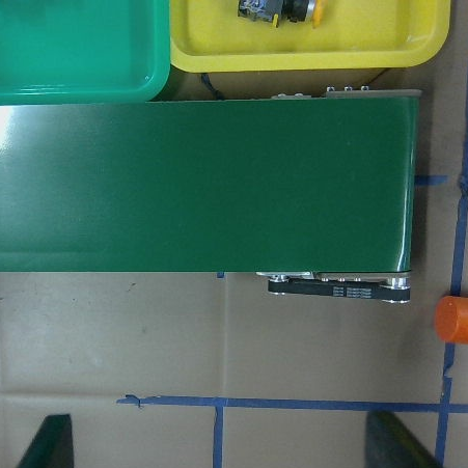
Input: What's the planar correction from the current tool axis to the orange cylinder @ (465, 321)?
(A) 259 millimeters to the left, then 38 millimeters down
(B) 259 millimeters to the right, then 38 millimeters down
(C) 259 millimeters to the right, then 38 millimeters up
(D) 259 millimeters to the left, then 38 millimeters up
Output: (B)
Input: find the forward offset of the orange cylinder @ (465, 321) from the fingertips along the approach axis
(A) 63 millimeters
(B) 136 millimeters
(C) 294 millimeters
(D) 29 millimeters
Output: (C)
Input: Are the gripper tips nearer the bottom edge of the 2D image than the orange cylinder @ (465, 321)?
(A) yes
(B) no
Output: (A)
